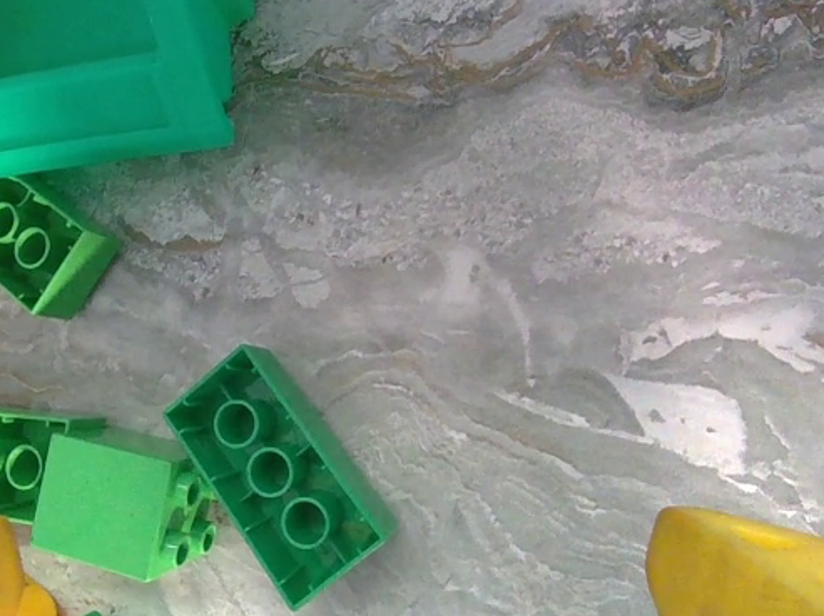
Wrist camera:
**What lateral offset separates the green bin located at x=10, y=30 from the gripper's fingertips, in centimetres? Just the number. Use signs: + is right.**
-11.9

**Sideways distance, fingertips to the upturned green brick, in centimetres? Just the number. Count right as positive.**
-1.5

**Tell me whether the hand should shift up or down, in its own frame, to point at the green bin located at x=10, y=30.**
up

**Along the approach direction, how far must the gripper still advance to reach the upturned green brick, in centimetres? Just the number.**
7.5

